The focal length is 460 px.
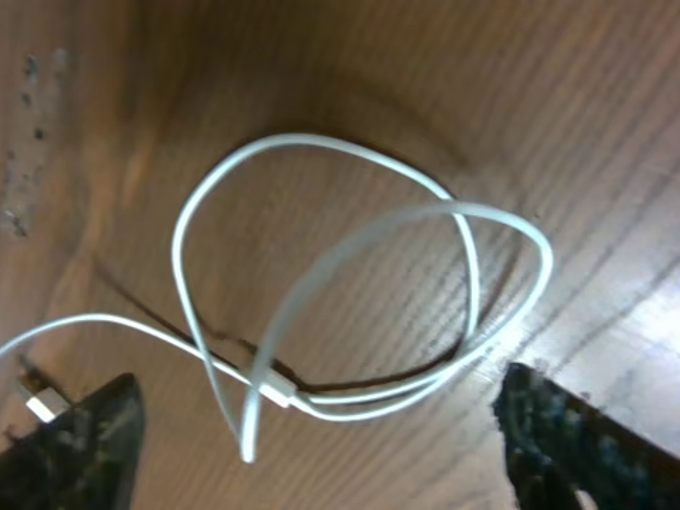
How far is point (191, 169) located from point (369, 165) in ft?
0.206

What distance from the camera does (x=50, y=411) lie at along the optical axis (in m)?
0.204

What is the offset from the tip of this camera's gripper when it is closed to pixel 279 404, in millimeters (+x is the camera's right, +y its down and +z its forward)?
(-17, 24, 84)

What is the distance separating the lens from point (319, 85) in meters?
0.144

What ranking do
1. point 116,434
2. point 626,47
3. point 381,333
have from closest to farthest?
point 116,434, point 626,47, point 381,333

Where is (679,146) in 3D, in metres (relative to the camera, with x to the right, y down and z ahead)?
(0.095, -0.031, 0.135)

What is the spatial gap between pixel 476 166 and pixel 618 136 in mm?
39

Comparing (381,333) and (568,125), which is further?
(381,333)

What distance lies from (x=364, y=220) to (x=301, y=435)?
0.323 feet

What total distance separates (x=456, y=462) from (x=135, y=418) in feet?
0.451

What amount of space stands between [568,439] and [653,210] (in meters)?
0.098

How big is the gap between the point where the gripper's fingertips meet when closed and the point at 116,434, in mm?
37

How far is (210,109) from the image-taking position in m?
0.152

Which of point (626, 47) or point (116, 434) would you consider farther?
point (626, 47)

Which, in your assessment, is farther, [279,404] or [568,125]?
[279,404]

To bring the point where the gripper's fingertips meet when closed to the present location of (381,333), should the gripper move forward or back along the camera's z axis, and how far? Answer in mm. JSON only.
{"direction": "forward", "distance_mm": 76}

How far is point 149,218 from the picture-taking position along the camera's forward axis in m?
0.170

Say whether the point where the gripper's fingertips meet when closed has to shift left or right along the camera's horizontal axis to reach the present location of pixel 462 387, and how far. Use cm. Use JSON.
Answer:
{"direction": "right", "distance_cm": 5.1}

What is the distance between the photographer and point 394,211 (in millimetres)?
154

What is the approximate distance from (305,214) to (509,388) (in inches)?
3.53

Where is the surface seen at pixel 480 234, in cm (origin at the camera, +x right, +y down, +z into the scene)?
(4.5, -0.7, 15.2)

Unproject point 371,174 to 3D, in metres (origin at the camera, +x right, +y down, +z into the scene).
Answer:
(0.010, -0.026, 0.151)

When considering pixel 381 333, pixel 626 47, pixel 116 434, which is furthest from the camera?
pixel 381 333

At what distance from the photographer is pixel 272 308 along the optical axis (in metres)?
0.174

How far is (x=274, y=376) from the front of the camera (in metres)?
0.180

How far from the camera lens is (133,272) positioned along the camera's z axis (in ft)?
0.590

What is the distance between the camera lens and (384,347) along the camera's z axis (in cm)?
17.2
